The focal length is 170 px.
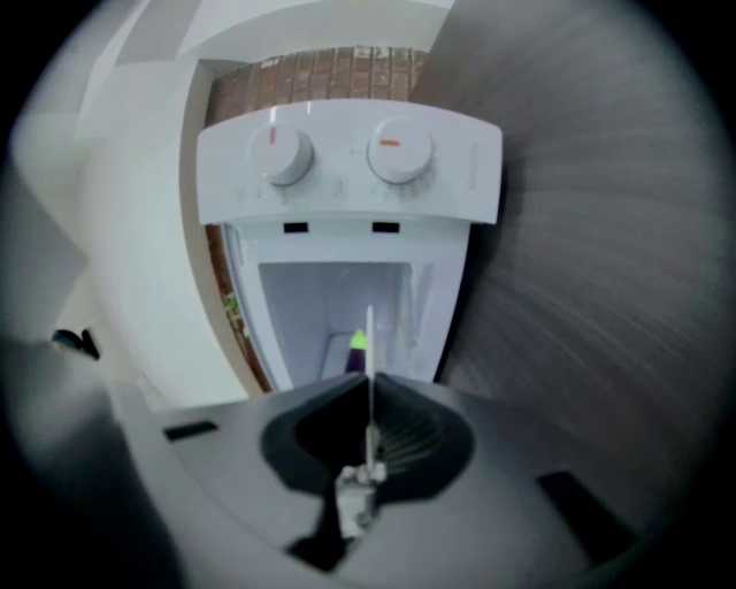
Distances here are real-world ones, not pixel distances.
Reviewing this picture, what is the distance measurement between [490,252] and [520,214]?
0.147 feet

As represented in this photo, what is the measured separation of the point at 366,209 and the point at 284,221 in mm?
77

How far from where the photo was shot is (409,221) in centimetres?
14.1

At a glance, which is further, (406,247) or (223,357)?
(223,357)

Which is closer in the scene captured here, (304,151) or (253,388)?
(304,151)

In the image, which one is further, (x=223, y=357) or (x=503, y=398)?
(x=223, y=357)

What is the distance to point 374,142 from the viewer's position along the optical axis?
81 mm

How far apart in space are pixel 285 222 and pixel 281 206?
0.035 m

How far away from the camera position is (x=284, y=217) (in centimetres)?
12.8

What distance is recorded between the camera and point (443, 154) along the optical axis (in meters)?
0.092

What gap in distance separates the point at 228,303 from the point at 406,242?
2.460ft

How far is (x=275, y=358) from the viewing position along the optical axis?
200 mm

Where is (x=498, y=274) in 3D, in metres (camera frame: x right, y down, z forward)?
(0.109, -0.015, 0.129)

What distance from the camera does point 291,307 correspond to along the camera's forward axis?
24.2 cm

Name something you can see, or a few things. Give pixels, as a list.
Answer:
- white plate (369, 328)

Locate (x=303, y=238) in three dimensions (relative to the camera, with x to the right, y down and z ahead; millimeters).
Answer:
(-60, -47, 143)

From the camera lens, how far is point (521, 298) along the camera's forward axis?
0.104 meters

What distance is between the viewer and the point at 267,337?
18.6cm
